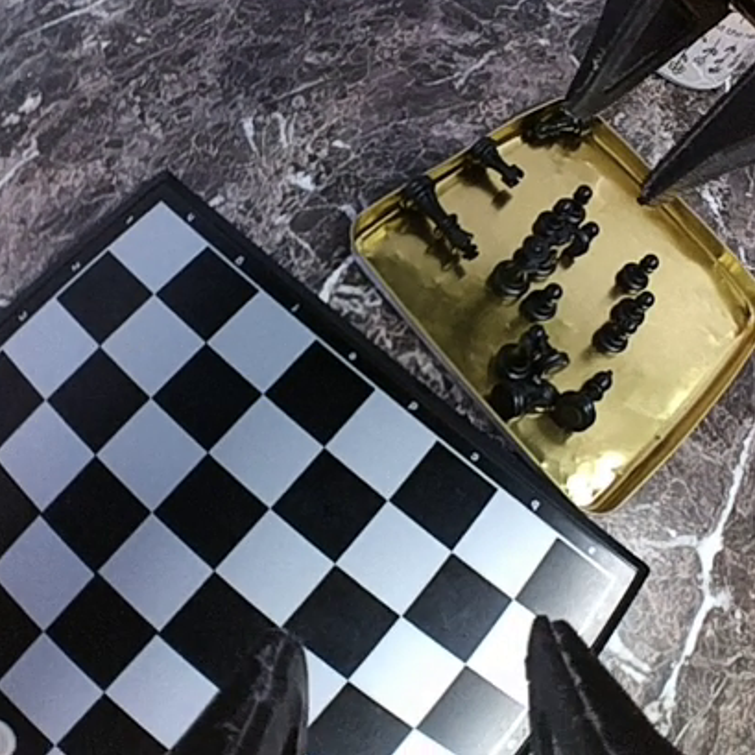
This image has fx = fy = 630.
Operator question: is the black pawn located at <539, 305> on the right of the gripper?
yes
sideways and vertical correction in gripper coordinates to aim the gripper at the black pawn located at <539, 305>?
Go 59 millimetres to the right and 25 millimetres down.
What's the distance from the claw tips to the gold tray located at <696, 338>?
Close to 266 millimetres.
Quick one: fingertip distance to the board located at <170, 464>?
About 159 millimetres straight-line.
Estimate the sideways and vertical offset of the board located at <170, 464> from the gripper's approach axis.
In the gripper frame, pointing the fingers straight at the board located at <170, 464> calls for a shift of 91 millimetres to the left and 54 millimetres down.
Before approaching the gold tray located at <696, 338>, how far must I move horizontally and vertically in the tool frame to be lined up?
Aligning the claw with the gold tray located at <696, 338> in the tool frame takes 150 millimetres to the right and 48 millimetres down.
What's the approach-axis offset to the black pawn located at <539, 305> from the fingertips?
Approx. 203 millimetres.
